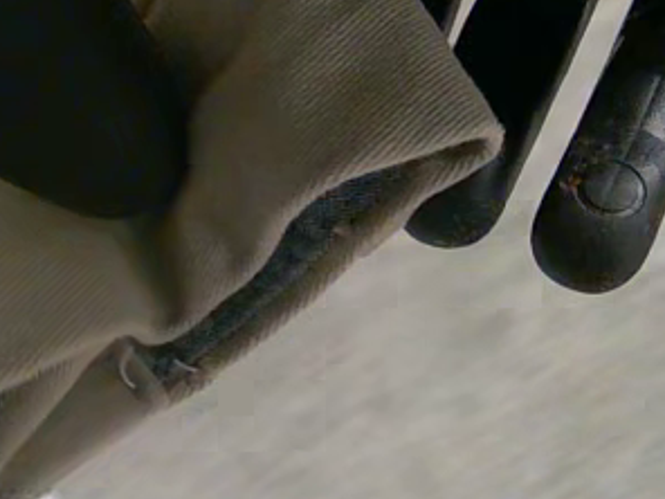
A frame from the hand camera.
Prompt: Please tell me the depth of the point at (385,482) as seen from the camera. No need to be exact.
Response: Maybe 69 cm.

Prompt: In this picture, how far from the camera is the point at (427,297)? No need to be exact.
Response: Its depth is about 70 cm.

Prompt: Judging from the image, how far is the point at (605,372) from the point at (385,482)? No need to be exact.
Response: Just about 19 cm.

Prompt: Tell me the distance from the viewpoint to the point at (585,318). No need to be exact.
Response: I'd estimate 67 cm.

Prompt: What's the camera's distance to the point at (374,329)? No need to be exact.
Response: Looks like 70 cm.

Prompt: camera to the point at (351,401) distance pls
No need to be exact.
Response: Depth: 70 cm.

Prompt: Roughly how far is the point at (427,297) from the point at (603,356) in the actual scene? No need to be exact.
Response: Roughly 14 cm.

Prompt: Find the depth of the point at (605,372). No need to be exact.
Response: That's 66 cm.

